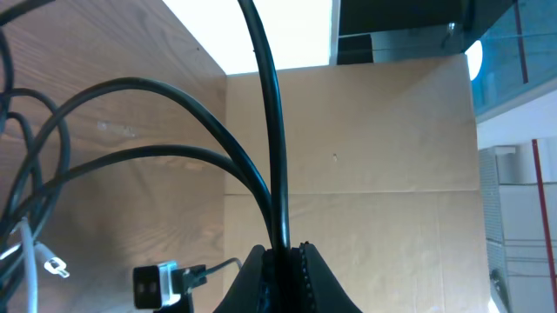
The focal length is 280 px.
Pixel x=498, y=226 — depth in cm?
289cm
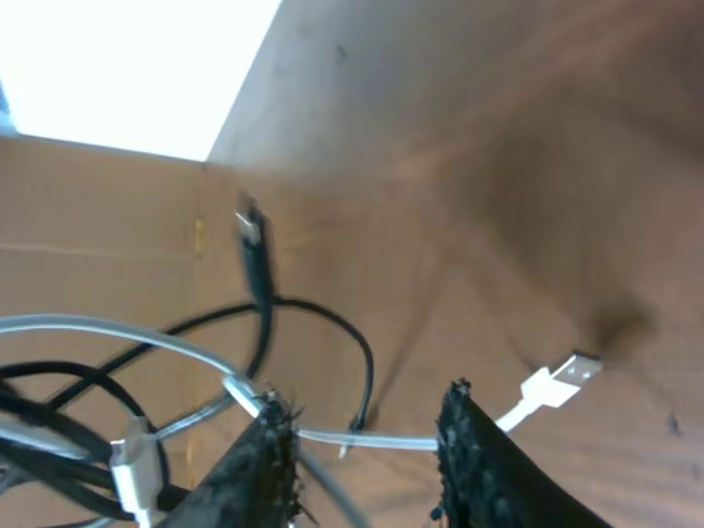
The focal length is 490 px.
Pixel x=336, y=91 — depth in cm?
42cm
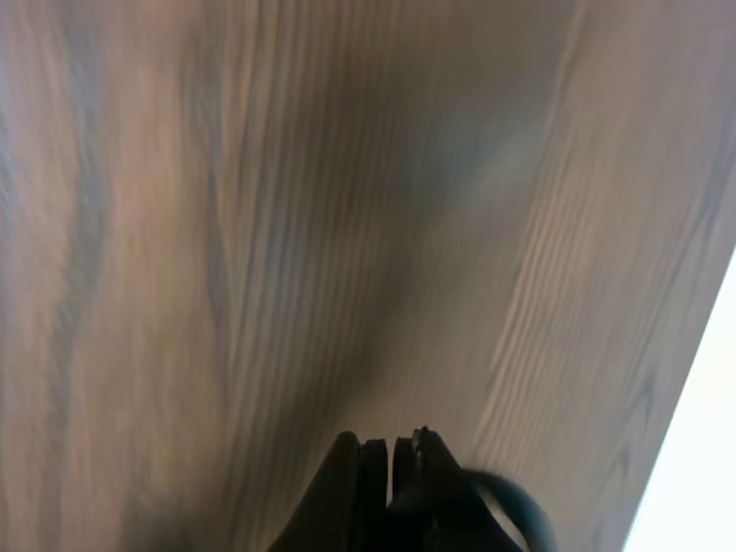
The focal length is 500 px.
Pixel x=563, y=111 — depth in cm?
30cm
